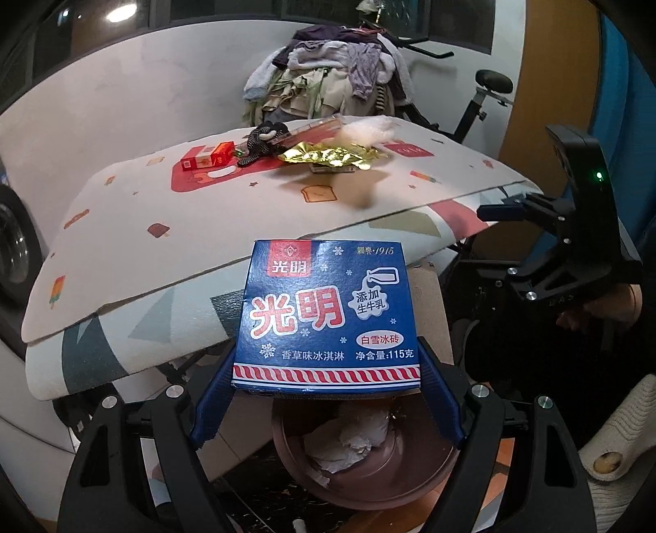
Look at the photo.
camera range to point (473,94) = 40 inches
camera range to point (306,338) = 4 inches
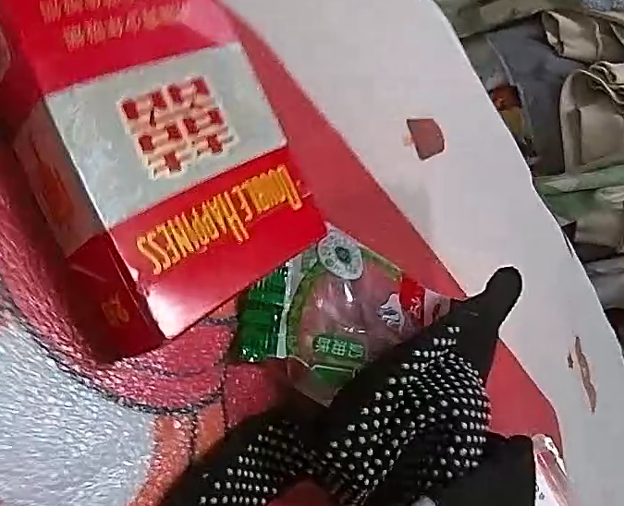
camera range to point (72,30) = 4 inches
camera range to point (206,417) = 5 inches
